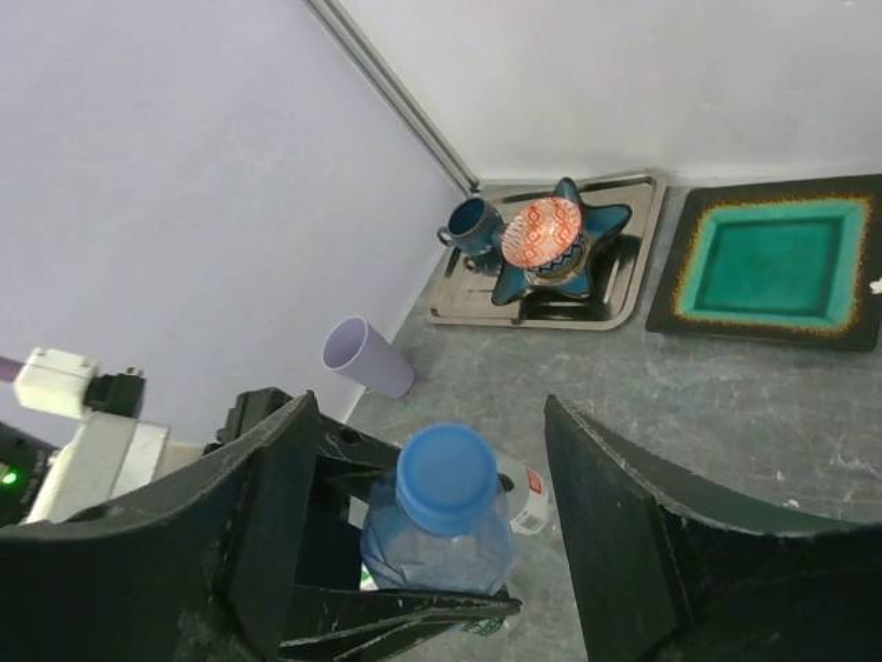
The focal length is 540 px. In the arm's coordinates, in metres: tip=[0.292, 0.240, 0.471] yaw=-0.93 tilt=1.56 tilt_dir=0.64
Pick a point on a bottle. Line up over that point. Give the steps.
Bottle: pixel (436, 531)
Spot straight below the gripper: (492, 452)
Error right in the picture ~ -0.028 m
Error up in the picture ~ -0.016 m
Picture right, in the arm's axes = (cos(yaw), sin(yaw)) = (cos(-0.93), sin(-0.93)) = (0.598, -0.802)
Picture up, in the arm's axes = (-sin(yaw), cos(yaw)) = (0.802, 0.598)
Move = error right * picture right + error up * picture up = -0.028 * (0.598, -0.802) + (-0.016) * (0.802, 0.598) = (-0.030, 0.013) m
Goal = tip + move = (0.292, 0.240) + (-0.030, 0.013) = (0.262, 0.253) m
Length of the move = sqrt((-0.030)**2 + 0.013**2) = 0.033 m
Already lined up (within 0.02 m)? 0.033 >= 0.02, so no
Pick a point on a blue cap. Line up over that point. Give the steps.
Blue cap: pixel (448, 476)
Spot straight below the gripper: (492, 452)
Error right in the picture ~ -0.013 m
Error up in the picture ~ -0.006 m
Picture right, in the arm's axes = (cos(yaw), sin(yaw)) = (cos(-0.93), sin(-0.93)) = (0.598, -0.802)
Picture up, in the arm's axes = (-sin(yaw), cos(yaw)) = (0.802, 0.598)
Move = error right * picture right + error up * picture up = -0.013 * (0.598, -0.802) + (-0.006) * (0.802, 0.598) = (-0.013, 0.007) m
Goal = tip + move = (0.292, 0.240) + (-0.013, 0.007) = (0.279, 0.247) m
Length of the move = sqrt((-0.013)**2 + 0.007**2) = 0.015 m
Already lined up (within 0.02 m)? 0.015 < 0.02, so yes
